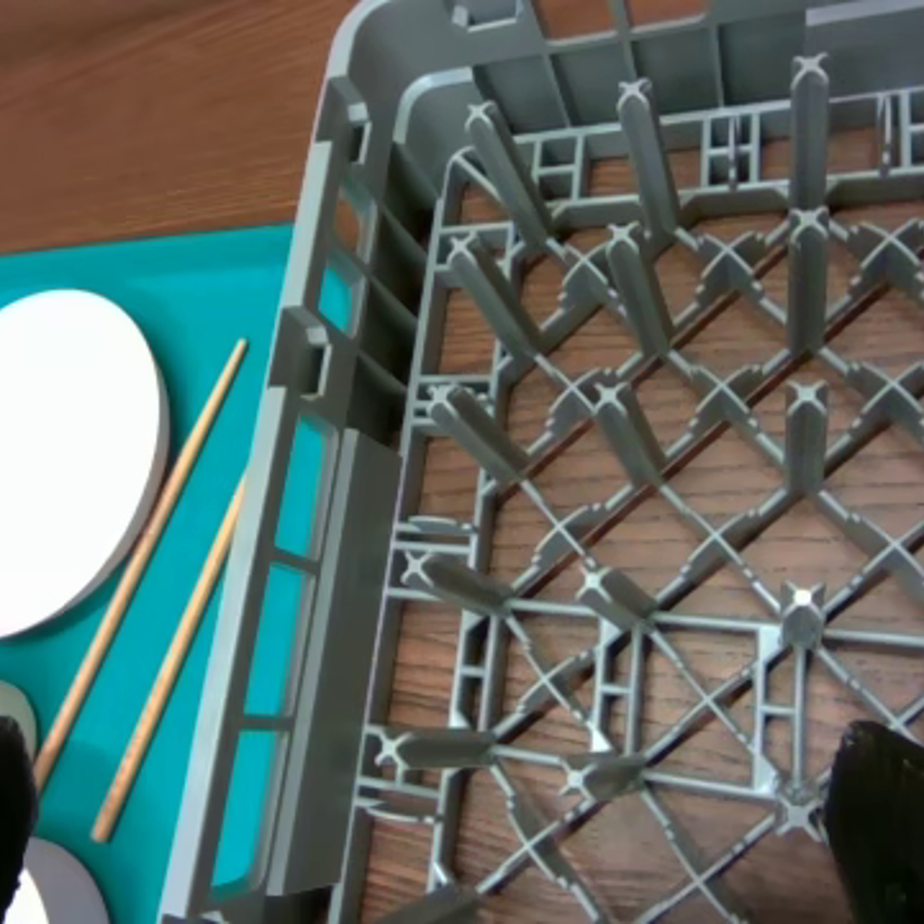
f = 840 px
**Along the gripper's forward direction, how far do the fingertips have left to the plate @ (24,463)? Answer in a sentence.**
It's 336 mm.

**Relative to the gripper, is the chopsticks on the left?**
yep

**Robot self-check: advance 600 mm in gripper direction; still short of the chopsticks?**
nope

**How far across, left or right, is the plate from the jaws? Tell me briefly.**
Something like 221 mm to the left.

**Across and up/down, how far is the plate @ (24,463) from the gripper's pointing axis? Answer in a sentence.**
Move the gripper 221 mm to the left and 118 mm down.

